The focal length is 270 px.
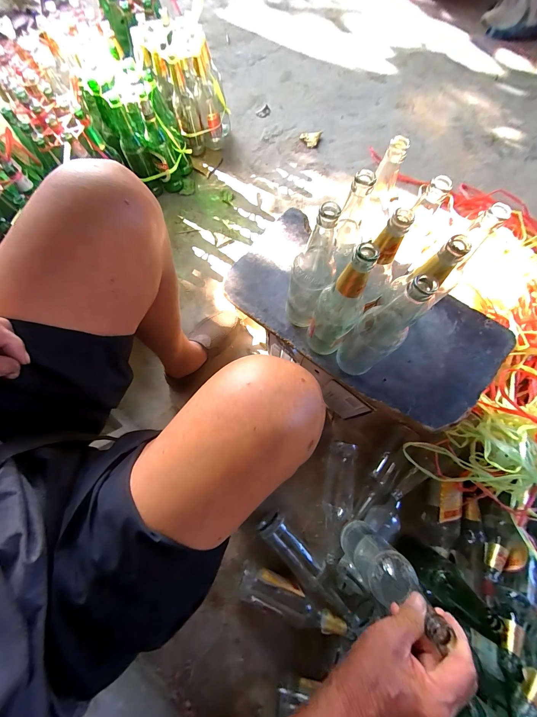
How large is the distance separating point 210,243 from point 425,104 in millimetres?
1133

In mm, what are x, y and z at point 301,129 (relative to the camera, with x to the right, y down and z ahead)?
(126, -887, 1067)

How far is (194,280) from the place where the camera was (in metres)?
0.848

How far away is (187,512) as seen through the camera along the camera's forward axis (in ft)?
0.711

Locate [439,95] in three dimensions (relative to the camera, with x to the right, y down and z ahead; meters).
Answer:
(0.737, -1.134, 1.184)

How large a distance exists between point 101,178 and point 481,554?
96.3cm

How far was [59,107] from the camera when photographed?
711 millimetres

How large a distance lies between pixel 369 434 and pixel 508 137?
1.359m

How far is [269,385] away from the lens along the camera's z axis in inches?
8.68

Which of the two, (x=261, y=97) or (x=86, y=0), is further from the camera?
(x=86, y=0)

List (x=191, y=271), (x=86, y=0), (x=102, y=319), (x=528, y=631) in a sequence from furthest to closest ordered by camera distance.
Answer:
1. (x=86, y=0)
2. (x=191, y=271)
3. (x=528, y=631)
4. (x=102, y=319)

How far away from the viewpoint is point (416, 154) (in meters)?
1.121

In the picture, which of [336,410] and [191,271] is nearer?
[336,410]

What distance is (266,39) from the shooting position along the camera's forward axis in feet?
4.080

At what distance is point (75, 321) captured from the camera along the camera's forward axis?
329 mm

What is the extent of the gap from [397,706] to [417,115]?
1.691m

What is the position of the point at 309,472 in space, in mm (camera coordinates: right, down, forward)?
(108, 300, 721)

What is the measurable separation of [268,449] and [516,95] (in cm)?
196.5

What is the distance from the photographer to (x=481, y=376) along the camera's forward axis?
1.750 feet

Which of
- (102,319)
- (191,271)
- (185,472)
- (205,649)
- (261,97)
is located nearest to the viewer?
(185,472)

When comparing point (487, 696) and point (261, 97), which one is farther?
point (261, 97)

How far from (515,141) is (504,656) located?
163.7 cm

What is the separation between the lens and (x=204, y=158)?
1.013 metres
